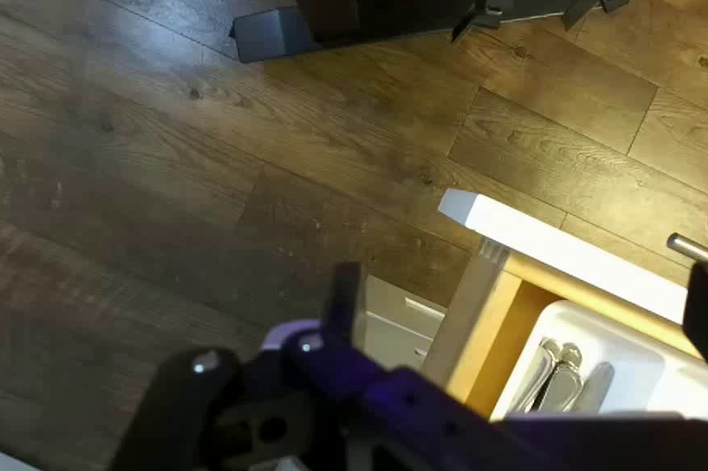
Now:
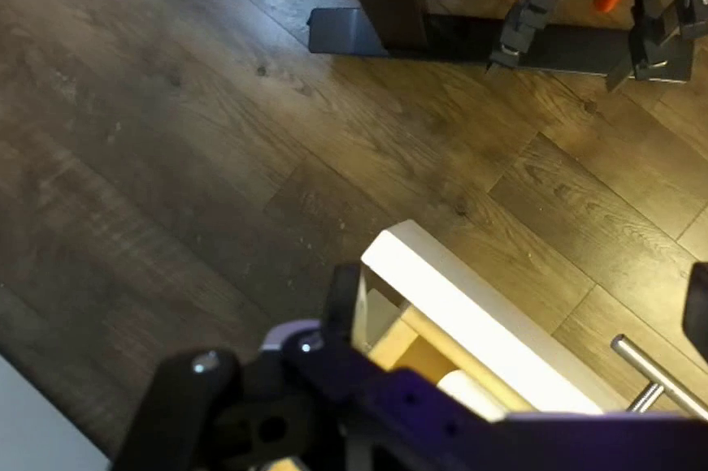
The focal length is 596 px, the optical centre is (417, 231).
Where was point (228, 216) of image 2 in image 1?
[202, 246]
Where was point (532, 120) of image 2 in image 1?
[470, 77]
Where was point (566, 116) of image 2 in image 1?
[501, 65]
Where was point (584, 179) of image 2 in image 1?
[532, 119]
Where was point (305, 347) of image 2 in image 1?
on the gripper
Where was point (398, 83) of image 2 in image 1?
[334, 73]
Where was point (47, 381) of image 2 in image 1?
[62, 462]
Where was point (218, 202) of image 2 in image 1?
[187, 235]
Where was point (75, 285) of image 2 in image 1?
[61, 359]
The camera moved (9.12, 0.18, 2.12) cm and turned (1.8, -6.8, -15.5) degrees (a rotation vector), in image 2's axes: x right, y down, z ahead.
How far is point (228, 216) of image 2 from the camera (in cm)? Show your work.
Same point in image 1: (202, 246)
Lens distortion: small
Corrected for the turn = (202, 246) rotated by (-1.8, 6.8, 15.5) degrees = (279, 217)
Shift in x = 279 - 228 = 51 px
Pixels from centre = 279 - 417 = -138 px
Depth = (focal length × move right - pixels from centre × move ahead) / shift = (596 × 9.12 - (-138) × 2.12) / 51 = (5435.52 - (-292.56)) / 51 = 5728.08 / 51 = 112.3 cm
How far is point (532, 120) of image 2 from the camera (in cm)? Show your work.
Same point in image 1: (470, 77)
Lens distortion: small
Corrected for the turn = (470, 77) rotated by (-1.8, 6.8, 15.5) degrees = (579, 123)
Shift in x = 579 - 532 = 47 px
Pixels from centre = 579 - 417 = 162 px
Depth = (focal length × move right - pixels from centre × move ahead) / shift = (596 × 9.12 - 162 × 2.12) / 47 = (5435.52 - 343.44) / 47 = 5092.08 / 47 = 108.3 cm
